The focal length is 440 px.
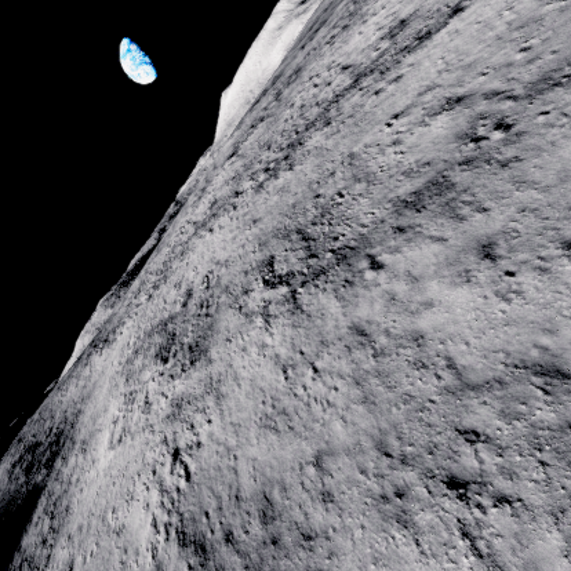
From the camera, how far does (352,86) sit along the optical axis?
30150 millimetres

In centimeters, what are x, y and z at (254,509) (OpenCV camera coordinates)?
(-95, 679, 1288)

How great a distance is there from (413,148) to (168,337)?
22.4 metres

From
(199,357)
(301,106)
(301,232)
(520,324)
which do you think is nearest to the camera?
(520,324)

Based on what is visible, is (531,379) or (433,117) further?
(433,117)

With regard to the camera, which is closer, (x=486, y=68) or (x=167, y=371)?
(x=486, y=68)

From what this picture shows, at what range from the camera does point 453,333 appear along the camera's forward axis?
1112 centimetres

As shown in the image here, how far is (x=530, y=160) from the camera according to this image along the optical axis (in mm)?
12575

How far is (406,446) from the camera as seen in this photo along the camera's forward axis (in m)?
10.2

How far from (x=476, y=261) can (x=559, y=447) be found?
5.45 meters

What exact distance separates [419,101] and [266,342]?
41.2ft

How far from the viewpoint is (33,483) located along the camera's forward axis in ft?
153

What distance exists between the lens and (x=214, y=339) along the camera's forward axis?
23.9 meters

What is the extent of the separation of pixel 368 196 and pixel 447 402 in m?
10.9

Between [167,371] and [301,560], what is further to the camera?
[167,371]

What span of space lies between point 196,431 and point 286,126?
30.9 metres

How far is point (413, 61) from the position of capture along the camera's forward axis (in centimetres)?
2350

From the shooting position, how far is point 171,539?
50.5 feet

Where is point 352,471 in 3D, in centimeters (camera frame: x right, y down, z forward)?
(169, 472, 1093)

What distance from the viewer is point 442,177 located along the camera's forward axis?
1545cm

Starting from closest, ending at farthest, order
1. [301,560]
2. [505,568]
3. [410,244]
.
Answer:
[505,568] → [301,560] → [410,244]

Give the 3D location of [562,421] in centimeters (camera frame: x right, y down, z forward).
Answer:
(501, 248, 799)

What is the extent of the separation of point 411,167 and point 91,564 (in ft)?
75.0
